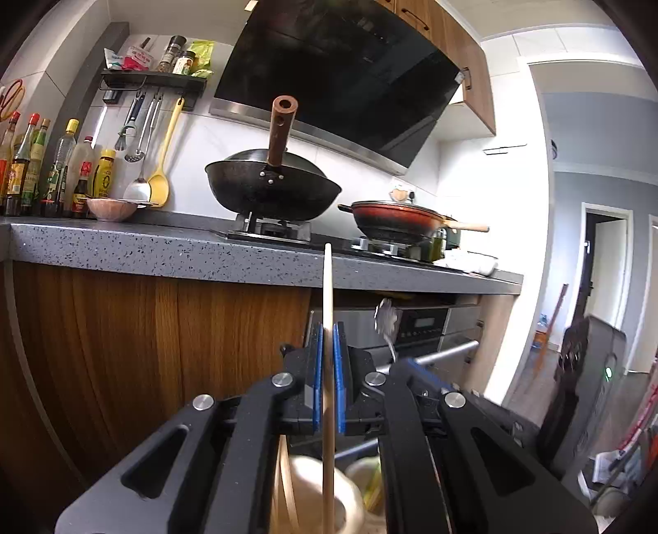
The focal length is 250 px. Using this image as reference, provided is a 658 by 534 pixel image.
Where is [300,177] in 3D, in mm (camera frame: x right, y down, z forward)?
(-53, -192, 499)

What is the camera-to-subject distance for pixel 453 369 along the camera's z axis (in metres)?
0.672

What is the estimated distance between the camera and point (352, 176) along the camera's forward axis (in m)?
1.030

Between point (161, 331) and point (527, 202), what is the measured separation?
1334 mm

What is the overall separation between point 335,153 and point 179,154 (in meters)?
0.613

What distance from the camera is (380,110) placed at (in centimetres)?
84.5

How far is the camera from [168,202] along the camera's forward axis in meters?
0.694

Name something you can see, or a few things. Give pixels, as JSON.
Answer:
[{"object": "cream ceramic holder", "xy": [341, 497]}, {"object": "pale wooden chopstick", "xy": [328, 288]}]

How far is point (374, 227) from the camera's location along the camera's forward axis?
78.4 cm

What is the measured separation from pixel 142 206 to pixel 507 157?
1551mm

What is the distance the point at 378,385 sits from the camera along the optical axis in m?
0.076

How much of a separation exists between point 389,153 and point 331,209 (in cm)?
37.5

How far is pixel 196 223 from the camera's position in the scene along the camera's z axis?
2.446ft

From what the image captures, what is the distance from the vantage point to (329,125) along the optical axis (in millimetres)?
852

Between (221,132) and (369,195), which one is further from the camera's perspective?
(369,195)

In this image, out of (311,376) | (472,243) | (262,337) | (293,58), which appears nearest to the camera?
(311,376)

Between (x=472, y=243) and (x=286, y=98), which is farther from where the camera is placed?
(x=472, y=243)

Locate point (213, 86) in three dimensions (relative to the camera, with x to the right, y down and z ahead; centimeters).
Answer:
(-40.5, -66.3, 66.7)
